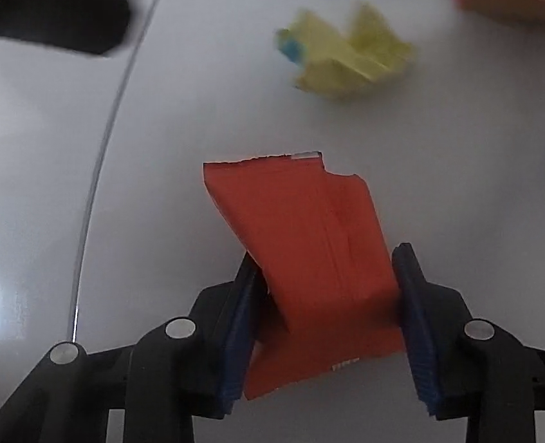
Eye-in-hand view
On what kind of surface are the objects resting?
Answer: A smooth, pale grey or white surface with a dark seam.
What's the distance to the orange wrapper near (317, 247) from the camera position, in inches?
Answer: 4.1 inches.
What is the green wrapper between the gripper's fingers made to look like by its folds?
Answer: The wrapper between the fingers is red-orange, not green.
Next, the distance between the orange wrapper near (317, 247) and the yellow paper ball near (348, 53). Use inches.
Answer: 3.5 inches.
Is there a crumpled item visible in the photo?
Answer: Yes, there is.
